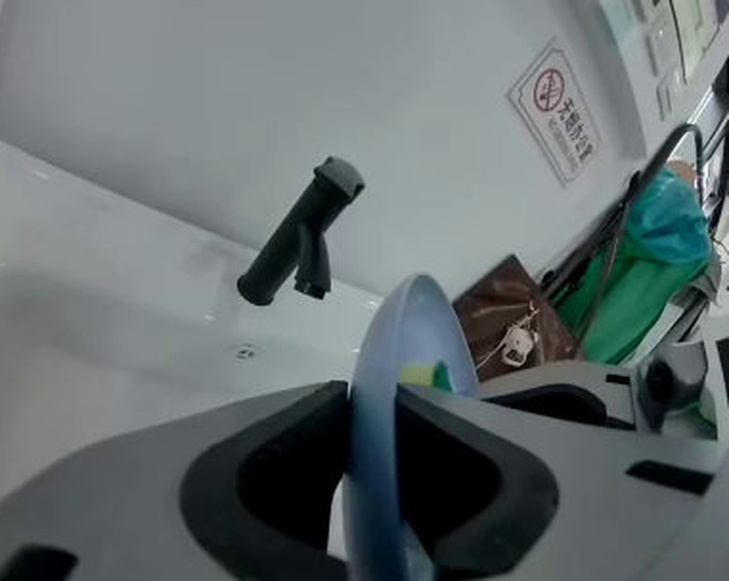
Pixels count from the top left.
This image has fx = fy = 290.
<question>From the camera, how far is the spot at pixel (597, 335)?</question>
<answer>~60cm</answer>
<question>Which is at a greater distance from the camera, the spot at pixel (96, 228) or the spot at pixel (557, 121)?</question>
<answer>The spot at pixel (557, 121)</answer>
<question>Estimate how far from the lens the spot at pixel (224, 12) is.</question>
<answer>~18cm</answer>
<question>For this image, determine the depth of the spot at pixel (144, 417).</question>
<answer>~25cm</answer>
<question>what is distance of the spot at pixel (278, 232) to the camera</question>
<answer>~28cm</answer>
